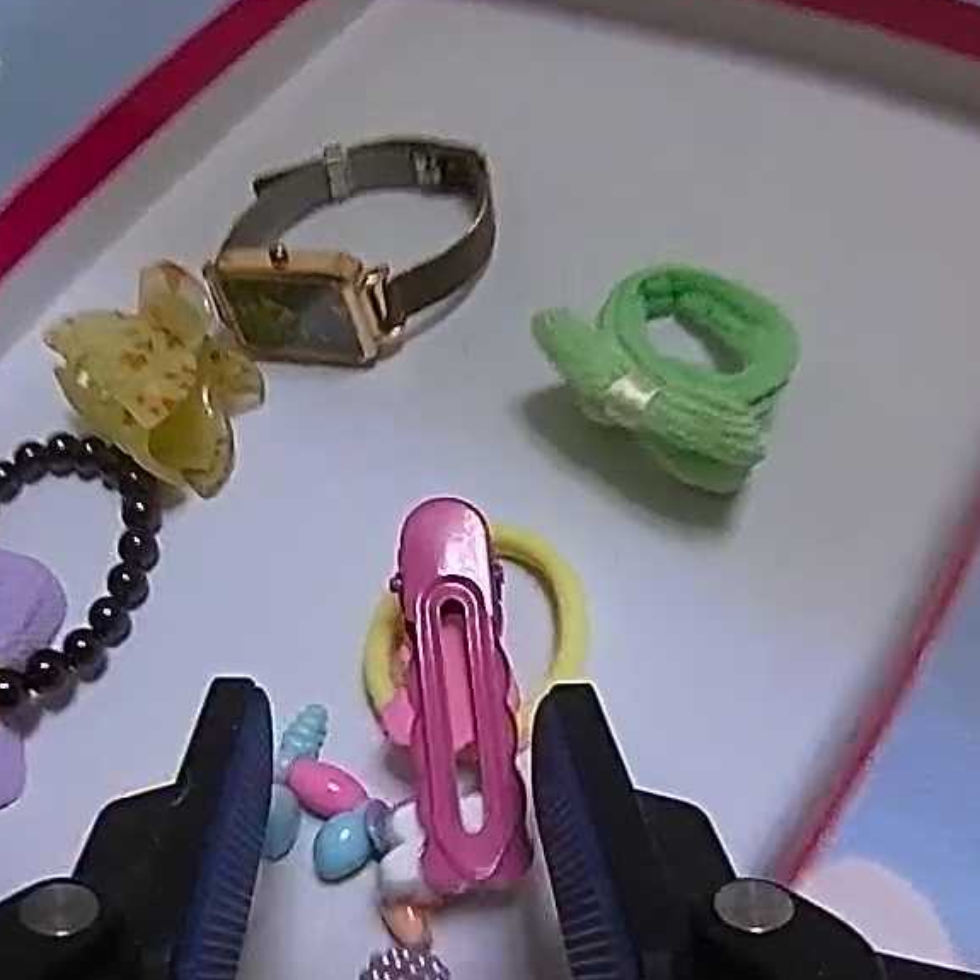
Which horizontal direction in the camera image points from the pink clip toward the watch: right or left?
Left.

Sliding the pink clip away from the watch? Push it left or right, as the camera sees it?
Right.

